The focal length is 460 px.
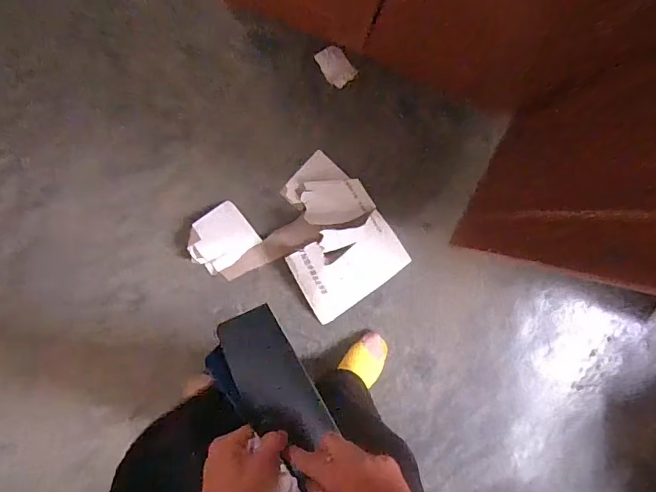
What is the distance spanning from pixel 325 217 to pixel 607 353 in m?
0.744

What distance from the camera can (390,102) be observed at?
1.031 metres

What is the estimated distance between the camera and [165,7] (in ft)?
3.291

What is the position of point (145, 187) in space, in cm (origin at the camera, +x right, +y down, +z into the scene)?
(-40.7, -13.0, 103.1)

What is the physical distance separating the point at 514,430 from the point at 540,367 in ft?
0.542

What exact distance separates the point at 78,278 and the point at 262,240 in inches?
16.72

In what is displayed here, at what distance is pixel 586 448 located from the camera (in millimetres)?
1135

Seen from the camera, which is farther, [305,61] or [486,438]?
[486,438]

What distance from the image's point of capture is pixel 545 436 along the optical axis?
3.681 ft

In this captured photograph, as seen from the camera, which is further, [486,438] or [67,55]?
[486,438]

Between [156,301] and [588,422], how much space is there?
107.7cm

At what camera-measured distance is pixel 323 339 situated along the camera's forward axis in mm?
1068

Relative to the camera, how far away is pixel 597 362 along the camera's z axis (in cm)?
110.5

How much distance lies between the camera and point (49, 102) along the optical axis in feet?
3.311

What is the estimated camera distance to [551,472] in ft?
3.689

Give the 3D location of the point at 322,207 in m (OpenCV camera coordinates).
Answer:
(-0.013, -0.086, 1.033)

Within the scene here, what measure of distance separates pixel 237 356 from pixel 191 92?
762 mm

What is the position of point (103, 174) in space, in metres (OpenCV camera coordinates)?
(-0.495, -0.158, 1.017)

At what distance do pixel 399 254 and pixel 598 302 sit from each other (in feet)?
1.595

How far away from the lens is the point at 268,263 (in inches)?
41.37
